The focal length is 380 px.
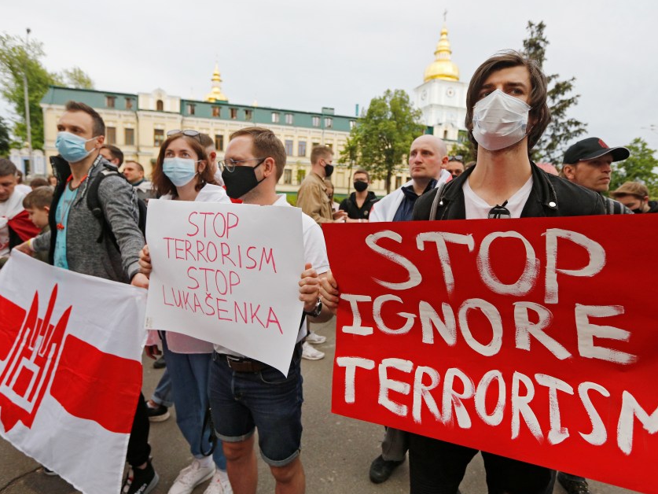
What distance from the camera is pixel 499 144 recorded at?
1358mm

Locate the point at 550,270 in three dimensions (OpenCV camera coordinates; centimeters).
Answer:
(67, 7, 113)

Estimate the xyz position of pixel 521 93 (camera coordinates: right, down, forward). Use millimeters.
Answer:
(709, -565, 1379)

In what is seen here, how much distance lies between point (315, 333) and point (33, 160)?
20535mm

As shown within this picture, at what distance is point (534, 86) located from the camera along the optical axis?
1399 millimetres

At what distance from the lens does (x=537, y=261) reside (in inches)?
45.3

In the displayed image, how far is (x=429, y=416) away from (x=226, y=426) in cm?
95

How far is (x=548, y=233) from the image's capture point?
1.12 metres

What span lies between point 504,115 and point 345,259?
77 centimetres

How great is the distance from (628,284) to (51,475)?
3156 mm

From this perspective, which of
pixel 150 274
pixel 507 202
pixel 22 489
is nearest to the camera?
pixel 507 202

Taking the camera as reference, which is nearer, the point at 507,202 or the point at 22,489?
the point at 507,202

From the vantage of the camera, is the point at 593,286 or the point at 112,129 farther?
the point at 112,129

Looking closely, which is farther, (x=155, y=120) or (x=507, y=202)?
(x=155, y=120)

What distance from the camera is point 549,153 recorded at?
883 inches

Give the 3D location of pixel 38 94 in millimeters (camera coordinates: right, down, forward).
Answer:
(-26111, -13788, 35792)

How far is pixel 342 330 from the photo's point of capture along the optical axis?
58.9 inches

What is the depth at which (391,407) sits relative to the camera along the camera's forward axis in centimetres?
138

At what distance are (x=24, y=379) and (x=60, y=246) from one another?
30.7 inches

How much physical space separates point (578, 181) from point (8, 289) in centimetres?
390

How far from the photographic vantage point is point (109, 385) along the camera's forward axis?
196 cm

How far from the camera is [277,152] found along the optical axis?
1910mm

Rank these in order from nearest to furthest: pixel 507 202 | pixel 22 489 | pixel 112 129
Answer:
1. pixel 507 202
2. pixel 22 489
3. pixel 112 129
